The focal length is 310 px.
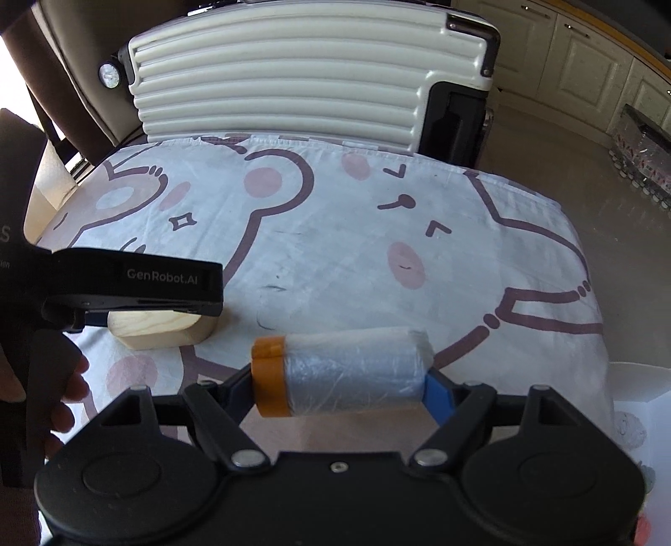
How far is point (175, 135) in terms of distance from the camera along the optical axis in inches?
14.82

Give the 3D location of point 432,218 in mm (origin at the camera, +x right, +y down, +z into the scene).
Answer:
(86, -69, 283)

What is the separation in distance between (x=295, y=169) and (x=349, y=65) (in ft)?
0.43

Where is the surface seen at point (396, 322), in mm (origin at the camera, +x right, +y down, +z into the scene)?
(39, 22, 223)

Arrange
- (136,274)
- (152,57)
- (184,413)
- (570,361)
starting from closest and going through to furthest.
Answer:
1. (184,413)
2. (136,274)
3. (570,361)
4. (152,57)

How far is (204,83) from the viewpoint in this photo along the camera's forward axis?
0.996 feet

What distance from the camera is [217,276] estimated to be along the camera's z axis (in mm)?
140

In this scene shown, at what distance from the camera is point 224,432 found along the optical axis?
64 mm

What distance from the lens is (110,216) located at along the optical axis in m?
0.30

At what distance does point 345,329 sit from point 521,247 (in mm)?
191

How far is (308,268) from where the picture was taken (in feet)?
0.82

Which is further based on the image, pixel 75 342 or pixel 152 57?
pixel 152 57

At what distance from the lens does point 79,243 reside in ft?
0.91

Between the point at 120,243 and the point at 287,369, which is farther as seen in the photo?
the point at 120,243

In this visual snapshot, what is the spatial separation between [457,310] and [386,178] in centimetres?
16.1

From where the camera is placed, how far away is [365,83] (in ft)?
0.93

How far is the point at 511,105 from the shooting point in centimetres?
89.0

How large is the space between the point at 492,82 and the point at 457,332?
26.8 centimetres

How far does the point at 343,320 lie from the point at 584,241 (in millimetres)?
622

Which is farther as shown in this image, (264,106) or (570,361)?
(264,106)

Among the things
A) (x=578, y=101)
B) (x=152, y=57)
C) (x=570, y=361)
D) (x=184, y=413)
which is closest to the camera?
(x=184, y=413)

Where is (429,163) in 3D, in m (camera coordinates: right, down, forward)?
(0.098, -0.142, 0.318)

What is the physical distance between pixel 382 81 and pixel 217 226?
228mm
